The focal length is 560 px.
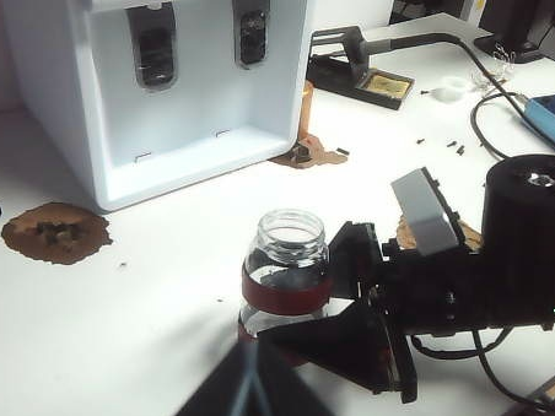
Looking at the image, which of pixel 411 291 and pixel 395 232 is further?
pixel 395 232

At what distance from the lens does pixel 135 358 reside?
442 millimetres

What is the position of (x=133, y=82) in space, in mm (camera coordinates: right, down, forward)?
(-142, -124, 546)

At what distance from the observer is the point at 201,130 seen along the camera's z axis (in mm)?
644

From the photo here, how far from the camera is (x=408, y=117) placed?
0.776 metres

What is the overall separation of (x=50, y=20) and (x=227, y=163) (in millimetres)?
233

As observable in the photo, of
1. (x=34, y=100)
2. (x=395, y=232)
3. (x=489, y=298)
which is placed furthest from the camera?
(x=34, y=100)

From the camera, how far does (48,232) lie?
1.793ft

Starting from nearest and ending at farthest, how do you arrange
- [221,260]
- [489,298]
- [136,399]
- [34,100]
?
[489,298] → [136,399] → [221,260] → [34,100]

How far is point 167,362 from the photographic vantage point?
1.452 ft

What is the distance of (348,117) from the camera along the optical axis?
766 millimetres

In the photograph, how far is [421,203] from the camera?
14.08 inches

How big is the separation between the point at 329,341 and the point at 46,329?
24.8 centimetres

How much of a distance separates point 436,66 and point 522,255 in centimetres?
61.6

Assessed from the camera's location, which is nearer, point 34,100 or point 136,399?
point 136,399

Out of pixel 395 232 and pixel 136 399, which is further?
pixel 395 232

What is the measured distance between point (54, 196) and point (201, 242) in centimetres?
17.5

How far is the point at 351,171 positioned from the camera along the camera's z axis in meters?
0.666

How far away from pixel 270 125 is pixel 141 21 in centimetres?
23.2

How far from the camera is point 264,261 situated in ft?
1.249

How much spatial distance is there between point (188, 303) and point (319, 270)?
158 millimetres

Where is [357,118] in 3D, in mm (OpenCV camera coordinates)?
(109, -122, 765)

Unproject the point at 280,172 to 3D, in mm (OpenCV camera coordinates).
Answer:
(4, -42, 653)
